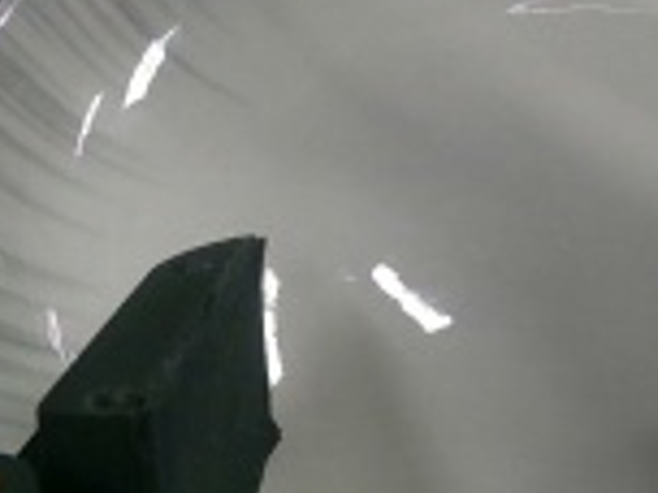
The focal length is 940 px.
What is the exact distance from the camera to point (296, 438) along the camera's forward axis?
4.41 inches

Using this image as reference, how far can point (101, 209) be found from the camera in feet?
0.41

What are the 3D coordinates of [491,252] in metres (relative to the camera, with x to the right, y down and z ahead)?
(0.023, 0.001, 0.129)

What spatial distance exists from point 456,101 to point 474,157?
0.039 ft

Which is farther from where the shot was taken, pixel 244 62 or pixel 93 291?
pixel 244 62

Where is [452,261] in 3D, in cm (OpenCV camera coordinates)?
(1.7, 0.2, 12.8)

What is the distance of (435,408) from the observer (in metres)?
0.11

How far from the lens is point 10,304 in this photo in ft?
0.35

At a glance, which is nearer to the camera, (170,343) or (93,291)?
(170,343)

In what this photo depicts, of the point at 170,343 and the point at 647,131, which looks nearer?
the point at 170,343

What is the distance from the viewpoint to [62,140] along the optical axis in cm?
12.5

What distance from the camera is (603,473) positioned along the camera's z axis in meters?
0.11

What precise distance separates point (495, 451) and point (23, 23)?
80 mm

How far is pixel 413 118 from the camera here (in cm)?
14.4

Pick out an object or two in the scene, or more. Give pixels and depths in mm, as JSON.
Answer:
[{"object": "plate", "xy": [616, 97], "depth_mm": 144}]

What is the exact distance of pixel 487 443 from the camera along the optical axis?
111mm

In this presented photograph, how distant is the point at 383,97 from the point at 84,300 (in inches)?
2.21

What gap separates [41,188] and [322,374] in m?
0.04
